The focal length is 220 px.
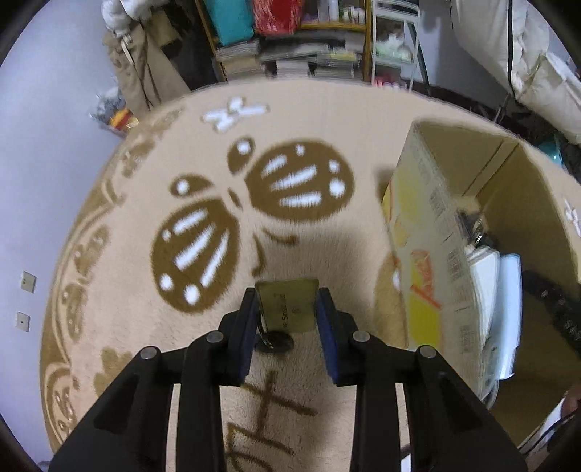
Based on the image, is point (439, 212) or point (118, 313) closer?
point (439, 212)

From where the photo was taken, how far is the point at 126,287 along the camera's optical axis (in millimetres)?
214

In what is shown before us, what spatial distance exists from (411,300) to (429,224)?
0.070 metres

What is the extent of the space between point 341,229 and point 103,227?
0.349 meters

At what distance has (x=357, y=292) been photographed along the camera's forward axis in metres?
0.190

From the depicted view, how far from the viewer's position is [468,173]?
16.8cm

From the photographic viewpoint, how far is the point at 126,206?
0.268 meters

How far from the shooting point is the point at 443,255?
0.109 m

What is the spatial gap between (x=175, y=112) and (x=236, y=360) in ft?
1.594

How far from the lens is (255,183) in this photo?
0.246m

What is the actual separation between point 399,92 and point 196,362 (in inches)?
18.28

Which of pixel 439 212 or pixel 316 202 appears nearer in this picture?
pixel 439 212

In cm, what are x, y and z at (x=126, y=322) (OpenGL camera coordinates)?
(-18.7, -9.9, -19.7)

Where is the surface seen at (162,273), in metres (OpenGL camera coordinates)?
(-0.135, -0.039, -0.215)

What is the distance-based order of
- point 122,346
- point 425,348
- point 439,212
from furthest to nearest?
point 122,346
point 439,212
point 425,348

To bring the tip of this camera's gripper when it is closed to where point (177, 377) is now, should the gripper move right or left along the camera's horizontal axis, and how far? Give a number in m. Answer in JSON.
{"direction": "left", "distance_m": 0.038}

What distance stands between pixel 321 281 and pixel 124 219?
10.89 inches

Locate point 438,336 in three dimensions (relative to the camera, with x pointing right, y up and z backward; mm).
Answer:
(99, -65, -111)

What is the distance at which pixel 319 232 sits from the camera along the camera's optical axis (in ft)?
0.708

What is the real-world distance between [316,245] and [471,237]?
0.543 ft

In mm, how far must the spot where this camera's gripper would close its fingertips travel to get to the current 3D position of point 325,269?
79

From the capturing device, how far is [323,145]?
10.18 inches

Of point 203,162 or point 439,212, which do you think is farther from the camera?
point 203,162

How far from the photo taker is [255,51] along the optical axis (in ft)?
2.369

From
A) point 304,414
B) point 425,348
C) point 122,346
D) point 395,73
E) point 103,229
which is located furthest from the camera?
point 395,73

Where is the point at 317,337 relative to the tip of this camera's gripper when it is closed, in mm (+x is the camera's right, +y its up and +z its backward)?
(26, -51, -49)

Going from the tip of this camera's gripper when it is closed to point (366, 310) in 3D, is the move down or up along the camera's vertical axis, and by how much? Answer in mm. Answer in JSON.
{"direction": "down", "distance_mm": 30}
